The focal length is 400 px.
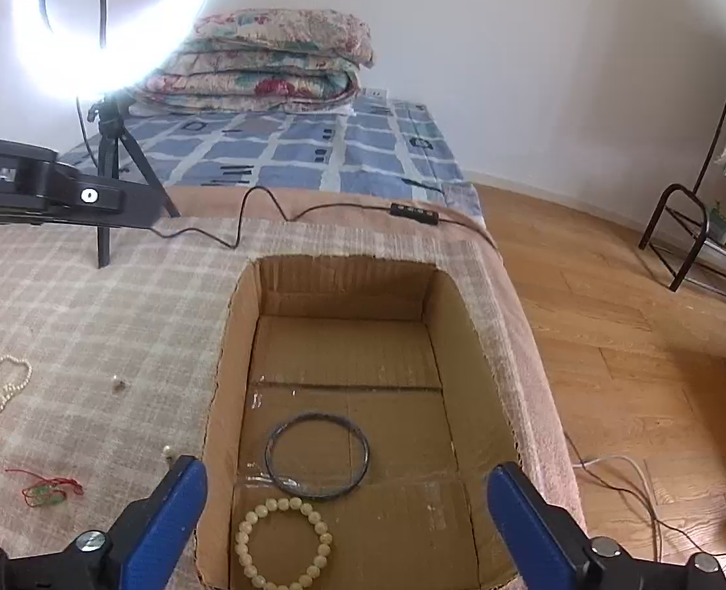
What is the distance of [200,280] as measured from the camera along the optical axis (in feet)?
1.320

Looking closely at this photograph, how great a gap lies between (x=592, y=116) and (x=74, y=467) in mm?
1967

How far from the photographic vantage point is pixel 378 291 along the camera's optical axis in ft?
1.179

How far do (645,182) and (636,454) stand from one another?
4.961 ft

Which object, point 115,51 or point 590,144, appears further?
point 590,144

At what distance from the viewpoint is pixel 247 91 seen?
103.5cm

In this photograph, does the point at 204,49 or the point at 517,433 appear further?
the point at 204,49

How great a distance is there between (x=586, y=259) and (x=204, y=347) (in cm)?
141.0

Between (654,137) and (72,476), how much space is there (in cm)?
220.0

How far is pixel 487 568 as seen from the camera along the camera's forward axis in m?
0.192

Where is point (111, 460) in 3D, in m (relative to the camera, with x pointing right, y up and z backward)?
(-0.181, -0.114, -0.229)

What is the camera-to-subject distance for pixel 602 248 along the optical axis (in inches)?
56.65

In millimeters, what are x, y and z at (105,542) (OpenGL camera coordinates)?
(-53, -49, -58)

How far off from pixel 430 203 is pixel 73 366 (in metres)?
0.530

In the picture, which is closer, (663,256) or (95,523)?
(95,523)

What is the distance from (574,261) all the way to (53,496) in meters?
1.493

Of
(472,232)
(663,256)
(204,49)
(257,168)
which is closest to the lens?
(472,232)

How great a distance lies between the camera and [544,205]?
65.34 inches

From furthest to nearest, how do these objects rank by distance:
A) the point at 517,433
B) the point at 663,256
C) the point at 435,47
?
the point at 663,256 > the point at 435,47 > the point at 517,433

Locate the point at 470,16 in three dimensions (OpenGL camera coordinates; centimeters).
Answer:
(42.6, 110.4, -125.4)

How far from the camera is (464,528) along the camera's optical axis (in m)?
0.223

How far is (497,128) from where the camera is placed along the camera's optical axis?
5.072ft

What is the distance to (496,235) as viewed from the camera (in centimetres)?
132.9
